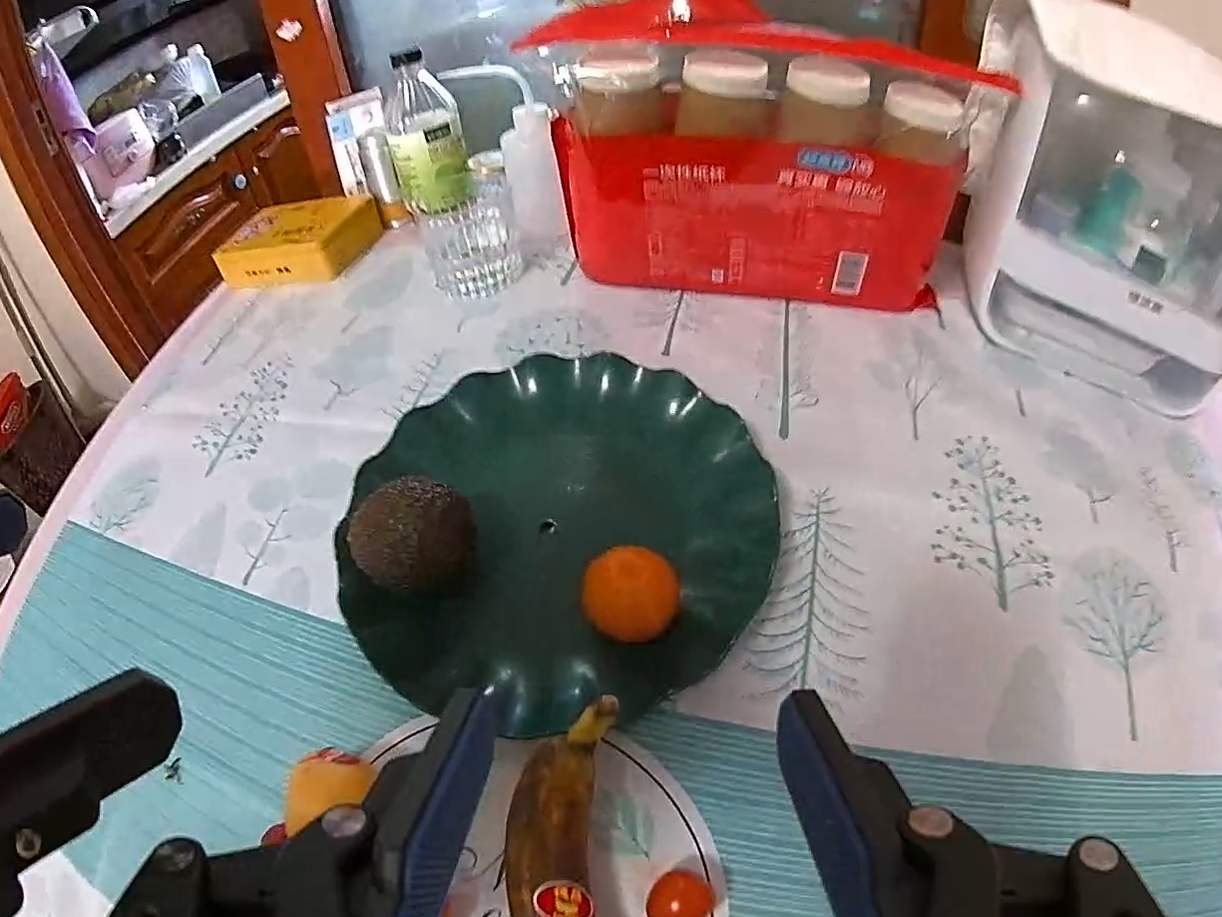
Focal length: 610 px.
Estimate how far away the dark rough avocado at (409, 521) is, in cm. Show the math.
Physical size ~ 6.1 cm
Endpoints: (409, 475), (409, 599)
Size in pixels = 599 - 475 = 124 px
Distance from the camera = focal length * physical size / size in pixels = 610 * 6.1 / 124 = 30.0 cm
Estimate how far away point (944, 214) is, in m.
0.346
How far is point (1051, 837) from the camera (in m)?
0.227
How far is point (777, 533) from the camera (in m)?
0.299
